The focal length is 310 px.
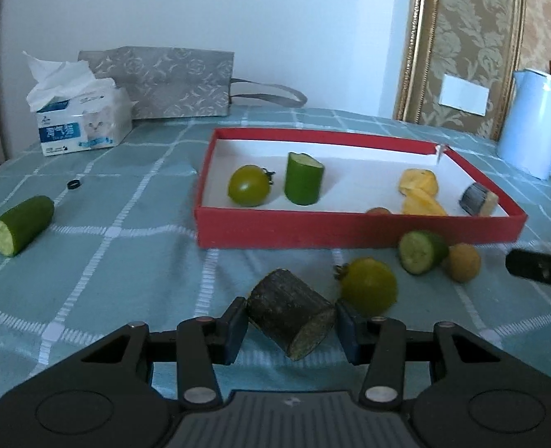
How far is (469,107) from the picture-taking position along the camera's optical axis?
718mm

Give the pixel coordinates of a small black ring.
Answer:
(73, 184)

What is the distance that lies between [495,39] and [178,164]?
3.001 ft

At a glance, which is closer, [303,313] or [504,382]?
[504,382]

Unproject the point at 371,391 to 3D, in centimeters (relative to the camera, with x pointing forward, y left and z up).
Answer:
(6.1, -2.1, -3.8)

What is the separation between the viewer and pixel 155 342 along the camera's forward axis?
0.090 m

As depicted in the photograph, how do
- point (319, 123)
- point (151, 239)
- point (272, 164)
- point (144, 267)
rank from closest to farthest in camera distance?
1. point (144, 267)
2. point (151, 239)
3. point (272, 164)
4. point (319, 123)

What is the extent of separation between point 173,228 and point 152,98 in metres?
0.342

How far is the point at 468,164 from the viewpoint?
33.9cm

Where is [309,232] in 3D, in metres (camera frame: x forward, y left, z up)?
(0.215, -0.024, -0.006)

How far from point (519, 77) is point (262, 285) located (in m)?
0.723

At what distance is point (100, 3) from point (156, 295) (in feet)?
2.857

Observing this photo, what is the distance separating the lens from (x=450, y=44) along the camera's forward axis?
24.62 inches

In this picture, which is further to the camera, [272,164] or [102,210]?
[272,164]

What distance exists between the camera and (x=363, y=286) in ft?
0.524

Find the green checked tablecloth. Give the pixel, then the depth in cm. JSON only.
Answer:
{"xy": [108, 252], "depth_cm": 20.5}

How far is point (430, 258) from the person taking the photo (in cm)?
19.7

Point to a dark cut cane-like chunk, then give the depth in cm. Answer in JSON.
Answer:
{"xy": [290, 312], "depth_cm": 12.9}

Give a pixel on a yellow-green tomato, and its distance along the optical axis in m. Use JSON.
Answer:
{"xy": [369, 285], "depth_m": 0.160}

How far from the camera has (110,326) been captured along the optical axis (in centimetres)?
15.0

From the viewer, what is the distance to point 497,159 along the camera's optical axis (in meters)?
0.529

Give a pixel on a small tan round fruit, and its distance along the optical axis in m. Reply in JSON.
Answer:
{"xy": [464, 263], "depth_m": 0.192}

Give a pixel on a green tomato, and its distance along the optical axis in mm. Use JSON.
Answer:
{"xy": [249, 185], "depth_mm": 249}
